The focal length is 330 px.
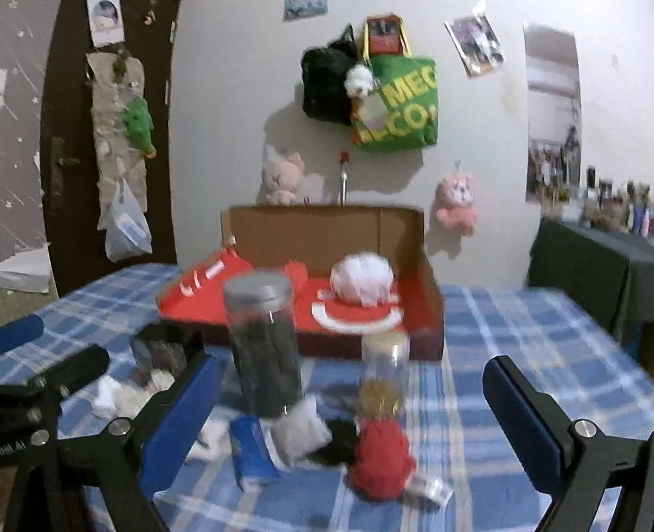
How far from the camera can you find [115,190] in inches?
43.97

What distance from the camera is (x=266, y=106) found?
53.59 inches

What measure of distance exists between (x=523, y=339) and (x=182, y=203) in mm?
1663

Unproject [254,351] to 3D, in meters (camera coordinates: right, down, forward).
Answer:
(-0.058, 0.067, 0.247)

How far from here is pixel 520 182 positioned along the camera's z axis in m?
1.220

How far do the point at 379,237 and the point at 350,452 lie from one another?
0.412m

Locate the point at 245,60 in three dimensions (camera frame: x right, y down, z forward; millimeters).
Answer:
(-409, -976, 1310)

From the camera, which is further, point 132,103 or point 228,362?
point 132,103

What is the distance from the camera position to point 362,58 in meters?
1.091

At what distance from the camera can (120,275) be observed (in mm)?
650

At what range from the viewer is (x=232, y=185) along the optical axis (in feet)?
4.967

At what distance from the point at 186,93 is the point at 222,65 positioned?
0.808 feet

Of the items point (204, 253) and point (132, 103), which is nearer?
point (132, 103)

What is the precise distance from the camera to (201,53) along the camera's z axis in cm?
133.5

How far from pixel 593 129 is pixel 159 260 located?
2.242m

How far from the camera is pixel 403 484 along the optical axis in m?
0.177
